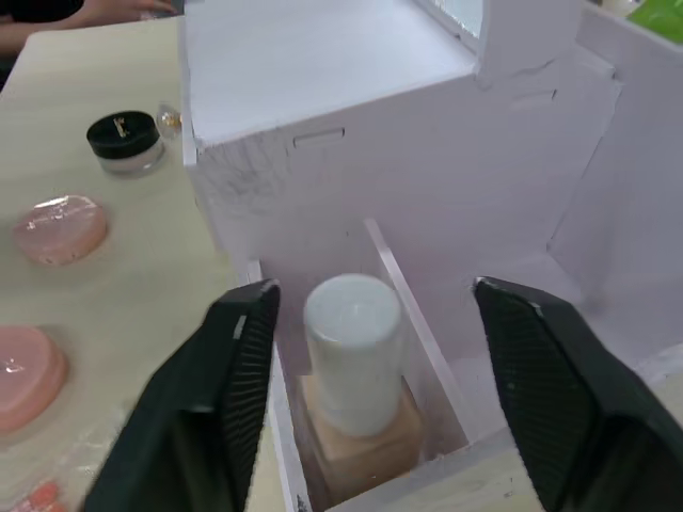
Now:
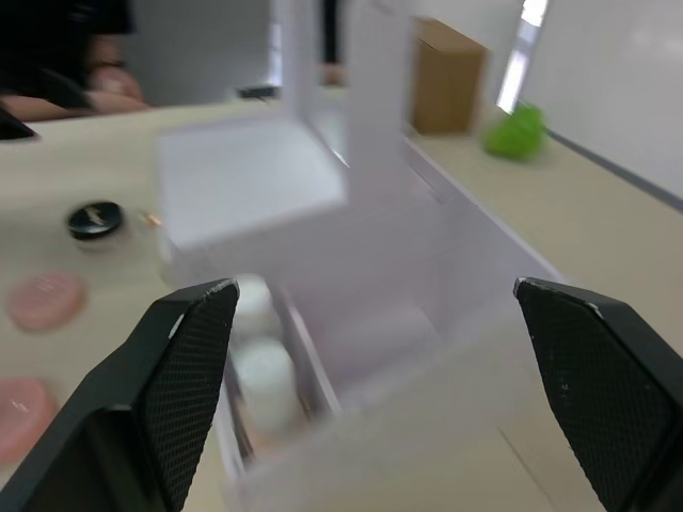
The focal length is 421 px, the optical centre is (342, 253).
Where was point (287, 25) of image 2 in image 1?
out of view
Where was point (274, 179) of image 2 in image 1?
[355, 54]
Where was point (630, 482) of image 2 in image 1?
on the gripper
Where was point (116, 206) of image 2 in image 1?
[147, 117]
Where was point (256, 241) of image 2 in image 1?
[332, 140]
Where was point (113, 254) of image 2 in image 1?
[142, 176]
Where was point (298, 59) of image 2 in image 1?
out of view
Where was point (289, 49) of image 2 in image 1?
out of view
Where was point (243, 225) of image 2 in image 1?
[311, 114]
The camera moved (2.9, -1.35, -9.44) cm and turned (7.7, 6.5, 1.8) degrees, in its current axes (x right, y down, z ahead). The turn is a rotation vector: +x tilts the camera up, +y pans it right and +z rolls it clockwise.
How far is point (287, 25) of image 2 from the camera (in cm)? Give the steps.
In image 1: out of view, so can't triangulate
Depth by eye ≈ 33.0 cm
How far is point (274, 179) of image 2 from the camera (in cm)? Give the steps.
In image 1: (355, 54)
Lens distortion: small
Corrected for the turn = (355, 54) rotated by (-7.7, -6.5, -1.8) degrees = (303, 119)
Parallax in y = 119 - 179 = -60 px
Pixels from centre = 119 - 253 = -134 px
Depth = (focal length × move down - pixels from centre × move ahead) / parallax = (421 × (-1.35) - (-134) × (-9.44)) / (-60) = (-568.35 - 1264.96) / (-60) = -1833.31 / (-60) = 30.6 cm
